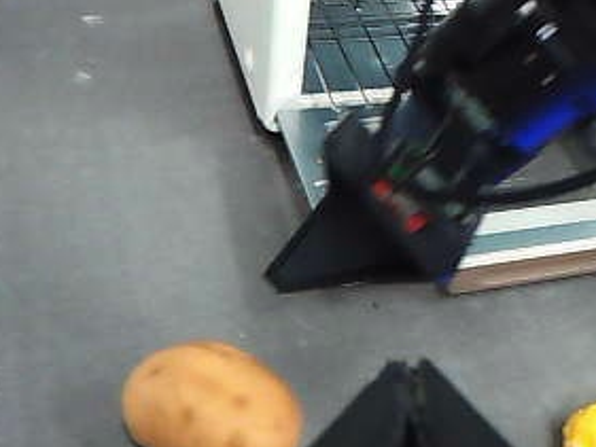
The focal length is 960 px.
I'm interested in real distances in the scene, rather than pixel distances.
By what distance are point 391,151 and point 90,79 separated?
1.080 feet

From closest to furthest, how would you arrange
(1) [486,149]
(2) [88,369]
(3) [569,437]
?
(1) [486,149], (3) [569,437], (2) [88,369]

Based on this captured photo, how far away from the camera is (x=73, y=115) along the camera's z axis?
0.693 m

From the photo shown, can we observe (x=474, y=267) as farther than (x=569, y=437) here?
Yes

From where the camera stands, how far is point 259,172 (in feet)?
2.192

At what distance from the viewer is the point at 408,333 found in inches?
22.83

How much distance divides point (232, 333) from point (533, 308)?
0.189m

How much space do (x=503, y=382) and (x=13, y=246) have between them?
1.000ft

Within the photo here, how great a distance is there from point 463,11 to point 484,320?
240mm

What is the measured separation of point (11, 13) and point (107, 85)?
11.3 cm

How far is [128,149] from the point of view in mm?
673

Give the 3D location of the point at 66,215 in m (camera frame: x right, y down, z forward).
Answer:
(-0.144, -0.006, 0.628)

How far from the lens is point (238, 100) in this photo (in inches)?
28.33

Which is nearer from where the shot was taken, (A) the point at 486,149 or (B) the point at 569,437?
(A) the point at 486,149

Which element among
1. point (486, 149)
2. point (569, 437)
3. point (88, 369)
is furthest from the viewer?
point (88, 369)

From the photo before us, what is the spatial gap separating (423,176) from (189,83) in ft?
1.028

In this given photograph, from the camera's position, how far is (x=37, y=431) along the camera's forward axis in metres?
0.520

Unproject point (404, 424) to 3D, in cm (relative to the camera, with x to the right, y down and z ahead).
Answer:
(1.2, 2.3, 10.9)

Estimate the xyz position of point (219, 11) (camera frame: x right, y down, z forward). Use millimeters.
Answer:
(-64, -174, 796)

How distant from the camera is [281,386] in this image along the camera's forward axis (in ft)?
1.630

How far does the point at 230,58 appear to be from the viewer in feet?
2.473

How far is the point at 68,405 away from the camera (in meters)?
0.533
